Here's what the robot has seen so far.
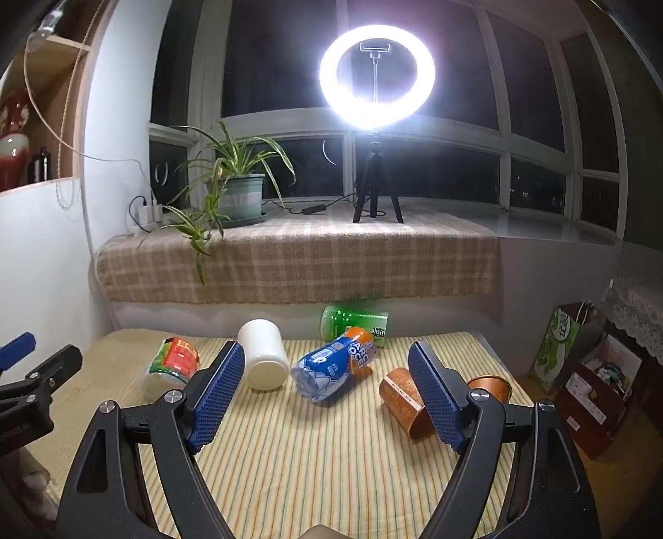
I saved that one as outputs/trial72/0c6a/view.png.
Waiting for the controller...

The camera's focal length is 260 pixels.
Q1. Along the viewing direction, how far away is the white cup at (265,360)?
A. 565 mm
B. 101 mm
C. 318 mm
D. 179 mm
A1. C.

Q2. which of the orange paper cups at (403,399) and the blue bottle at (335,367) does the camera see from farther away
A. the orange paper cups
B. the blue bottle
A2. B.

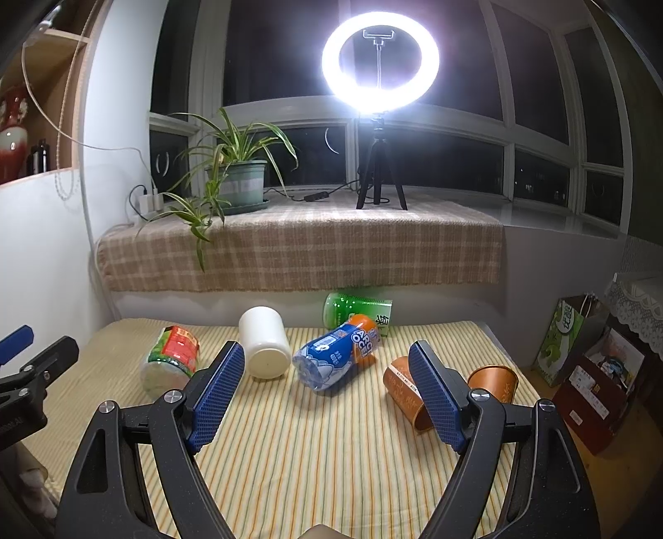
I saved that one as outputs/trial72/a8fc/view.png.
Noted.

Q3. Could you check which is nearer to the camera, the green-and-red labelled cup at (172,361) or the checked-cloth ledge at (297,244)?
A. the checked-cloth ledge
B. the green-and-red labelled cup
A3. B.

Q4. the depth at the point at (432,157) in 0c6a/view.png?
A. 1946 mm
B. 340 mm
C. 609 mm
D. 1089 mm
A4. D.

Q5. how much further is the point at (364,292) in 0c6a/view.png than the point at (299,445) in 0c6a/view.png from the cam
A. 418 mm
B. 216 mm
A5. B.

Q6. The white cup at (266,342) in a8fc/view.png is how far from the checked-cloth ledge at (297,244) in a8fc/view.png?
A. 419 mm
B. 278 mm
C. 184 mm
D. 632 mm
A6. C.

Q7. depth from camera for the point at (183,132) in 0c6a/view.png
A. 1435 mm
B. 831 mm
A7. B.

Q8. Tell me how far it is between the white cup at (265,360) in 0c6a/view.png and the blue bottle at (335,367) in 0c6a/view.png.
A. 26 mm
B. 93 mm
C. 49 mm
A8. B.

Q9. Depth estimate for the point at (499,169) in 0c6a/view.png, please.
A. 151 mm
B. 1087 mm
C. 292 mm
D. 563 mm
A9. B.

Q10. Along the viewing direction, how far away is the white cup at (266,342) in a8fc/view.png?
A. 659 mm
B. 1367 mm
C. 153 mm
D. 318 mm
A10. D.

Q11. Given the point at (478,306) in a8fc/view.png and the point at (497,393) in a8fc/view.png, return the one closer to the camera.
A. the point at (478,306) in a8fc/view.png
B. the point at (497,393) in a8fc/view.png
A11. B.

